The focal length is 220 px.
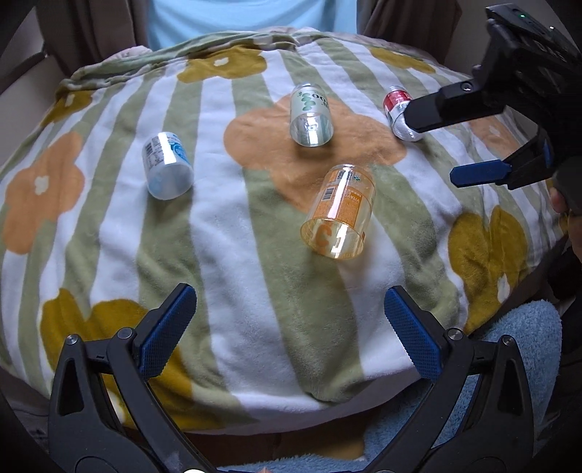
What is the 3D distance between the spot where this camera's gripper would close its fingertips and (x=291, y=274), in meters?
0.082

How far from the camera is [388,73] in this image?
456mm

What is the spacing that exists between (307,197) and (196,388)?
238mm

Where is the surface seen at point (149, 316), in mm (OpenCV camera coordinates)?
(-60, 40, 76)

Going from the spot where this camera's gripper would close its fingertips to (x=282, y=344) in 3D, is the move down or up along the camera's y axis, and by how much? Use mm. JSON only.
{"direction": "down", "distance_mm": 73}

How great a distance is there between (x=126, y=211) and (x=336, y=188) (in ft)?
0.864

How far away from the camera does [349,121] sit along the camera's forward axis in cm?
34.4

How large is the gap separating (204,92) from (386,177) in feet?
1.312

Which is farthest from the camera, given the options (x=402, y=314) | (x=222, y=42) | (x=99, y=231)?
(x=222, y=42)

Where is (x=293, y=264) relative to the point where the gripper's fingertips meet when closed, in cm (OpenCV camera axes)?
(0.3, 0.5, 8.6)

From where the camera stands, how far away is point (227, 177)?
0.904ft

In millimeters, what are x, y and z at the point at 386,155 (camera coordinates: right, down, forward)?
(142, -100, 302)

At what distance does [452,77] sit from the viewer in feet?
1.536

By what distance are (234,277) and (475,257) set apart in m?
0.300

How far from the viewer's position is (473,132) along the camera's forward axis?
384mm

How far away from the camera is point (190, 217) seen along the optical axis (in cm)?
23.1

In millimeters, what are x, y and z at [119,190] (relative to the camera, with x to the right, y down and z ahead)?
(-252, -48, 259)

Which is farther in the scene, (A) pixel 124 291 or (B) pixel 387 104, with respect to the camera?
(B) pixel 387 104

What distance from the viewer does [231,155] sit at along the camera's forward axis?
11.72 inches

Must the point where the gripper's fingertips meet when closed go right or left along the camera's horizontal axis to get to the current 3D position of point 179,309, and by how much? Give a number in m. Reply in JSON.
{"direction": "left", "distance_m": 0.051}

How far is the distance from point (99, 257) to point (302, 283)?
0.801 feet

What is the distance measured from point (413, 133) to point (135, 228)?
429mm

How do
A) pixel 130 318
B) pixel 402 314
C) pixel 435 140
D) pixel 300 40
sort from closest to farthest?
pixel 402 314
pixel 130 318
pixel 435 140
pixel 300 40

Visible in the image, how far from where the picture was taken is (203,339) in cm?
17.9

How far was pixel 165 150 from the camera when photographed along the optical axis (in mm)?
227

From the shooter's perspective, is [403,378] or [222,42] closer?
[403,378]

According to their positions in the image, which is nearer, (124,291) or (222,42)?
(124,291)
